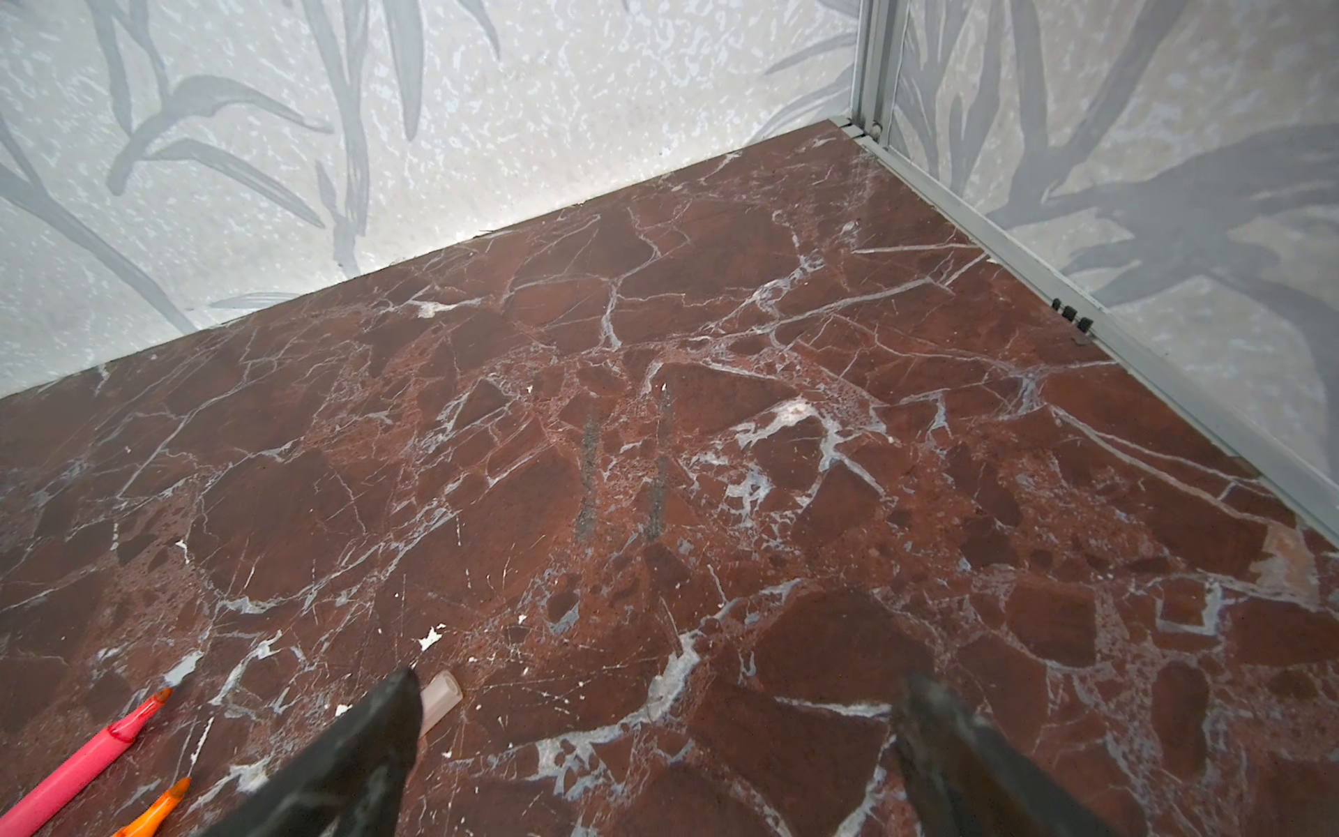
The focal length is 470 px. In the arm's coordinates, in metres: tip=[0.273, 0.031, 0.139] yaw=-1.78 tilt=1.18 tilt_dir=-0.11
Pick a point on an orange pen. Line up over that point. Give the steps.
Orange pen: pixel (155, 809)
Going straight down, the gripper lands at: (721, 770)
Gap right in the image ~ -0.267 m
Gap up in the image ~ -0.009 m
Image right, in the arm's axes = (cos(yaw), sin(yaw)) = (cos(-1.78), sin(-1.78)) = (-0.208, -0.978)
Image up, in the arm's axes = (-sin(yaw), cos(yaw)) = (0.978, -0.208)
Move = gap right * image right + gap up * image up = -0.267 * (-0.208, -0.978) + (-0.009) * (0.978, -0.208) = (0.047, 0.263) m
Target = tip + move = (0.273, 0.031) + (0.047, 0.263) = (0.320, 0.294) m
Length of the move = sqrt(0.047**2 + 0.263**2) = 0.267 m
Lined up before the move (within 0.02 m)? 0.267 >= 0.02, so no
